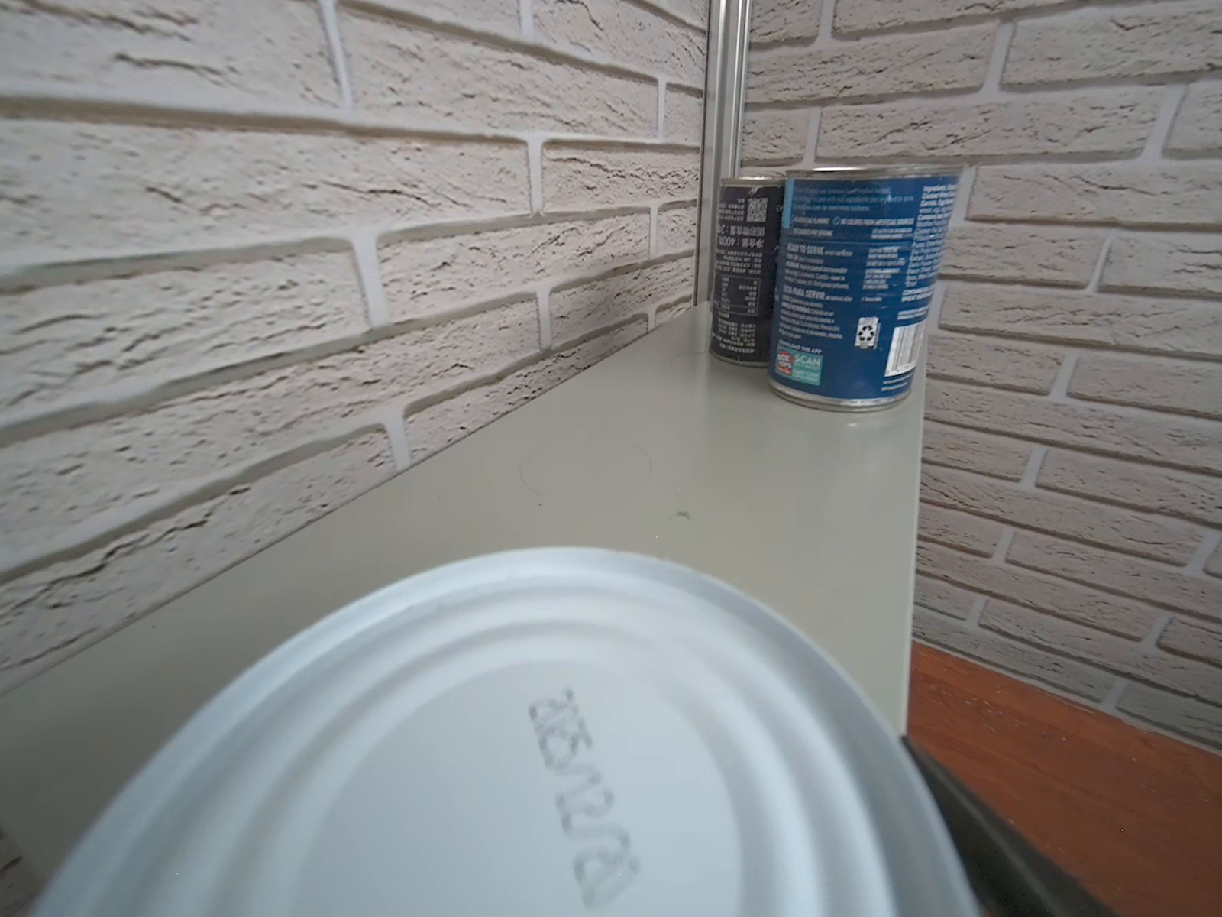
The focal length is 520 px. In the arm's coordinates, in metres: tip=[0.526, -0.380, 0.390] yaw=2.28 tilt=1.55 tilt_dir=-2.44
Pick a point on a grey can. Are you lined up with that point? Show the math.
Grey can: at (748, 205)
Going straight down, the gripper lands at: (633, 846)
Gap right in the image ≈ 0.078 m
Gap up in the image ≈ 0.298 m
Image right, in the arm's axes = (cos(yaw), sin(yaw)) = (cos(2.28), sin(2.28)) = (-0.651, 0.759)
Image up, in the arm's axes = (-sin(yaw), cos(yaw)) = (-0.759, -0.651)
Move = gap right * image right + gap up * image up = 0.078 * (-0.651, 0.759) + 0.298 * (-0.759, -0.651) = (-0.277, -0.135) m
Goal = tip + move = (0.526, -0.380) + (-0.277, -0.135) = (0.249, -0.515) m
Length of the move = sqrt((-0.277)^2 + (-0.135)^2) = 0.308 m
Lined up (within 0.02 m)? 0.308 >= 0.02, so no
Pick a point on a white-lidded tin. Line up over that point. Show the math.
White-lidded tin: at (366, 797)
Going straight down, the gripper lands at: (633, 846)
Gap right in the image ≈ -0.037 m
Gap up in the image ≈ -0.013 m (measured parallel to the ground, though from here the point appears above the landing spot)
Image right, in the arm's axes = (cos(yaw), sin(yaw)) = (cos(2.28), sin(2.28)) = (-0.651, 0.759)
Image up, in the arm's axes = (-sin(yaw), cos(yaw)) = (-0.759, -0.651)
Move = gap right * image right + gap up * image up = -0.037 * (-0.651, 0.759) + (-0.013) * (-0.759, -0.651) = (0.034, -0.020) m
Goal = tip + move = (0.526, -0.380) + (0.034, -0.020) = (0.560, -0.400) m
Length of the move = sqrt(0.034^2 + (-0.020)^2) = 0.039 m
Lined up already (within 0.02 m)? 0.039 >= 0.02, so no
